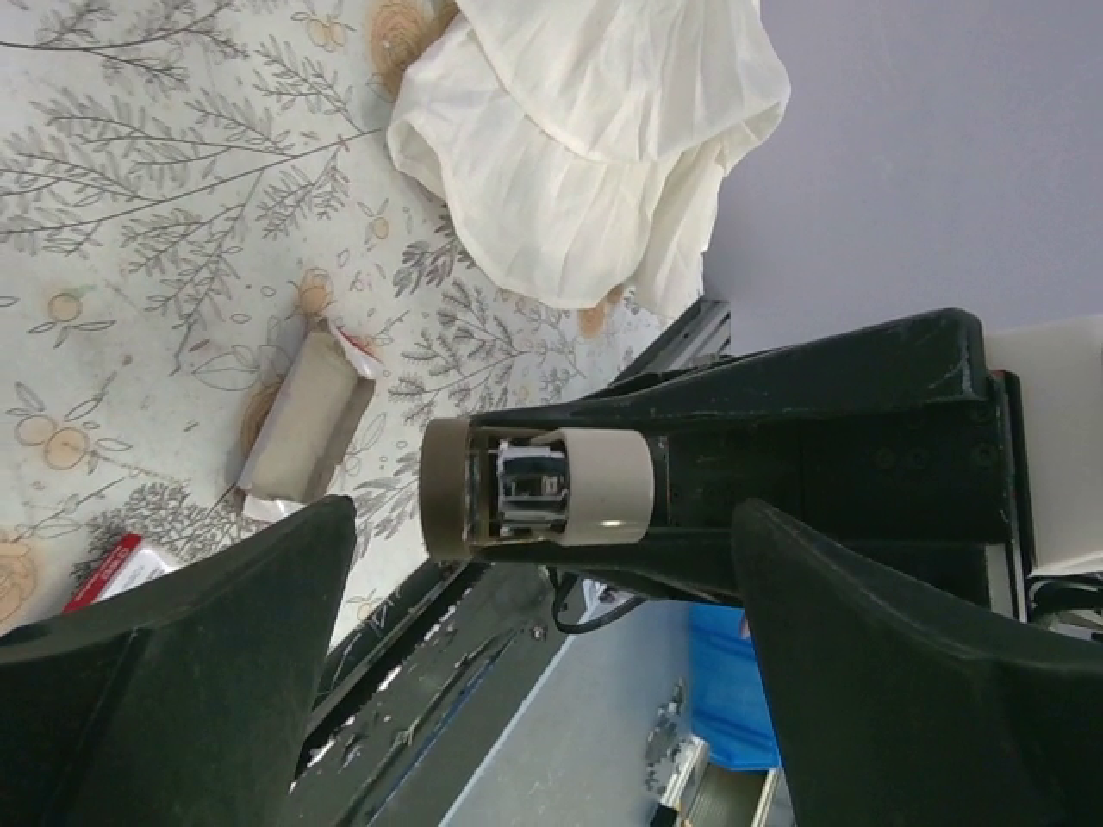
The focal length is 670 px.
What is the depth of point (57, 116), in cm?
18.7
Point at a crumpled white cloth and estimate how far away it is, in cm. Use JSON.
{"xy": [585, 138], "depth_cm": 37.8}
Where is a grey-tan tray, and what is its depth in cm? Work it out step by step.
Location: (307, 422)
Edges: (265, 520), (349, 343)
Apparent size = √((349 − 265)² + (520 − 343)²) = 196 px
Actual size ≈ 7.8 cm
Depth = focal length × actual size / apparent size = 670 × 7.8 / 196 = 26.7 cm
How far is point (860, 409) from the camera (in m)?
0.15
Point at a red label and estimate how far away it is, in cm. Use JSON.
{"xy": [104, 572], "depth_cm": 20.6}
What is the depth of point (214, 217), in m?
0.23
